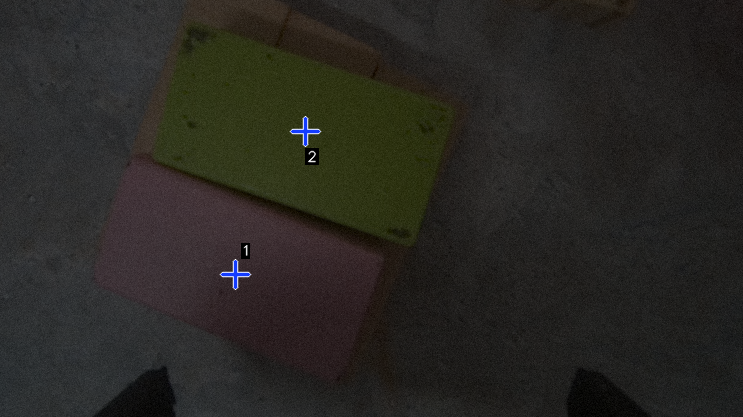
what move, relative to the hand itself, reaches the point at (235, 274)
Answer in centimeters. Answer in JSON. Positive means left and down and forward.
{"left_cm": 2.8, "down_cm": -2.7, "forward_cm": 0.9}
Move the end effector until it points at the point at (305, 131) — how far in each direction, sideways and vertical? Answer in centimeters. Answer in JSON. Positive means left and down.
{"left_cm": 1.2, "down_cm": -5.4}
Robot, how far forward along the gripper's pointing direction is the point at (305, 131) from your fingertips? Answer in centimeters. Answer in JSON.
{"answer_cm": 1.9}
